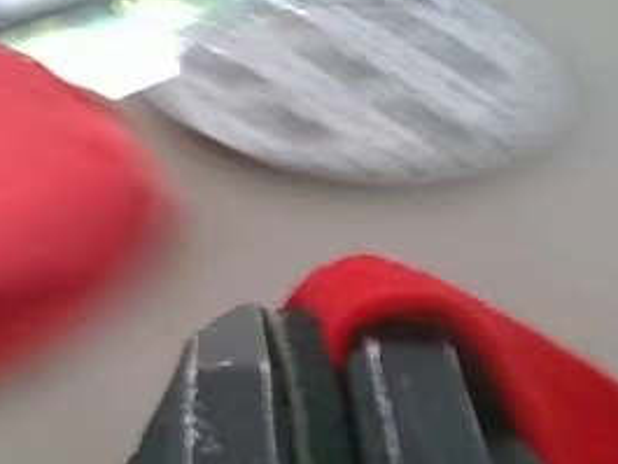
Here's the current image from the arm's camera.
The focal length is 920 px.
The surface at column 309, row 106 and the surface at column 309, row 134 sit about 1.0 inches from each other.
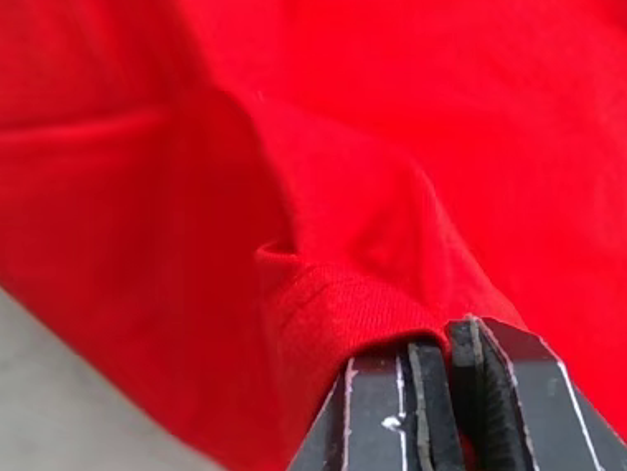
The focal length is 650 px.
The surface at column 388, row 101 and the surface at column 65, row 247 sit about 3.7 inches from each other.
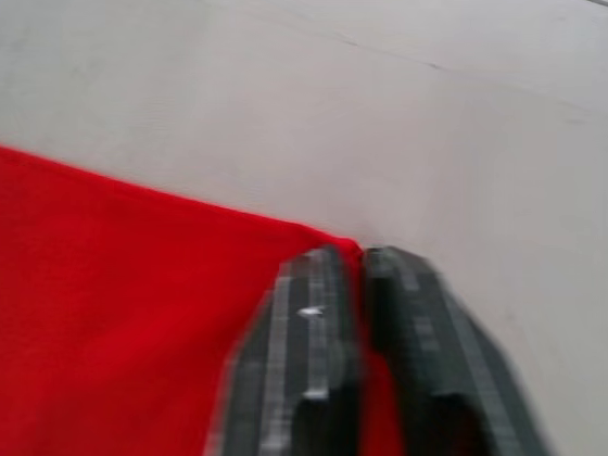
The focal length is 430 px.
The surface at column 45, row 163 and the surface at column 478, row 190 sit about 4.0 inches from each other.
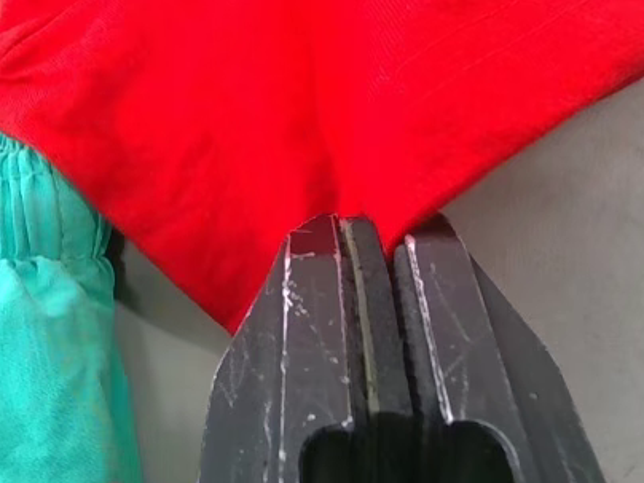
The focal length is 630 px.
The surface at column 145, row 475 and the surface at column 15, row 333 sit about 1.4 inches from each other.
